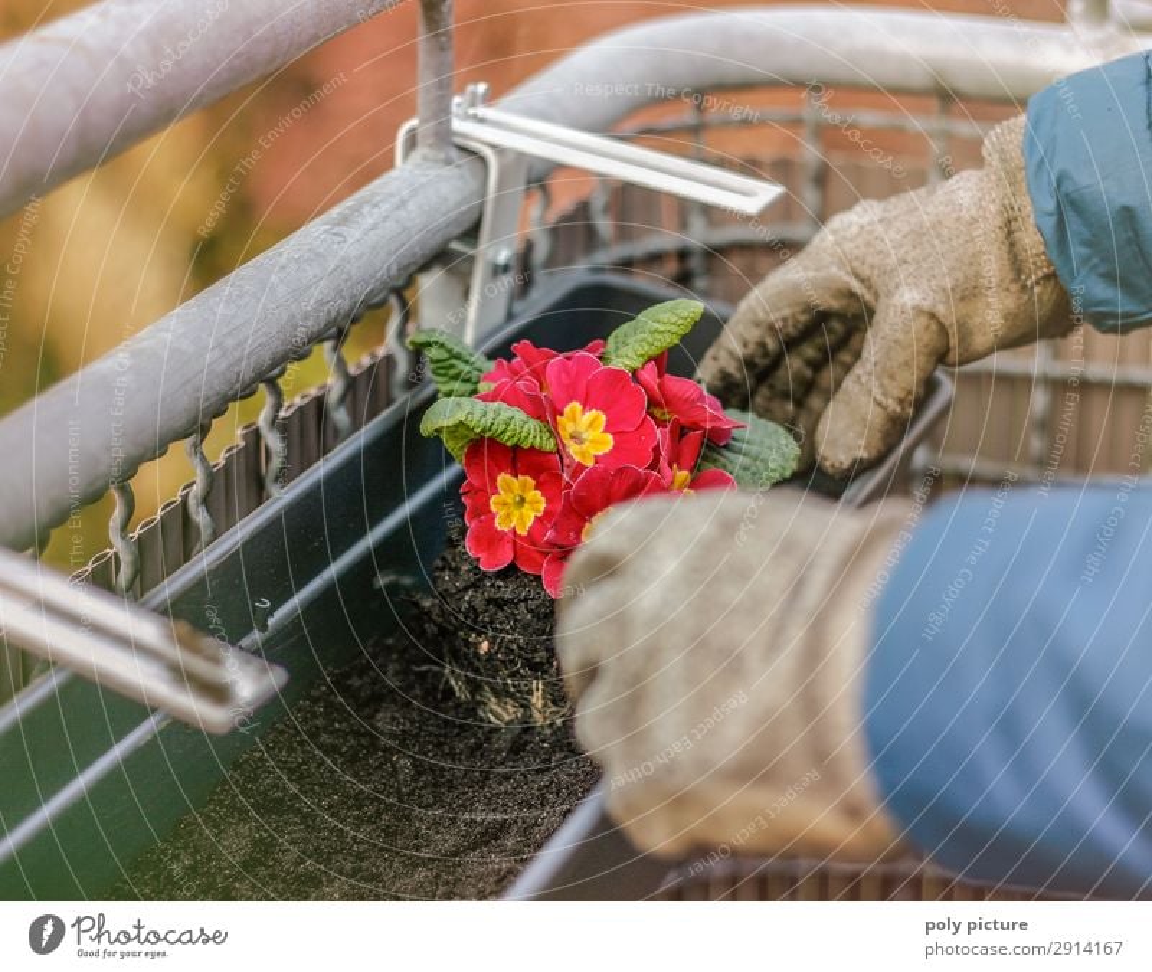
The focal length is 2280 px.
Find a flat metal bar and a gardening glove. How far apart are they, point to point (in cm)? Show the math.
Flat metal bar: pixel (617, 159), depth ~ 97.4 cm
Gardening glove: pixel (890, 308), depth ~ 94.2 cm
Difference in the image plane ~ 13.1 cm
Depth difference = 97.4 - 94.2 = 3.2 cm
Distance = sqrt(difference in the image plane**2 + depth difference**2) = sqrt(13.1**2 + 3.2**2) = 13.5 cm
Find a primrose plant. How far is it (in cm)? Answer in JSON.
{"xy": [585, 438], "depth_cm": 86.9}
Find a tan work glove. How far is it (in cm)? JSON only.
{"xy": [732, 671], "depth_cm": 70.5}
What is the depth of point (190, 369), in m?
0.811
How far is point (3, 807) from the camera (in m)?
0.805
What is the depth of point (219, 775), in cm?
86.0
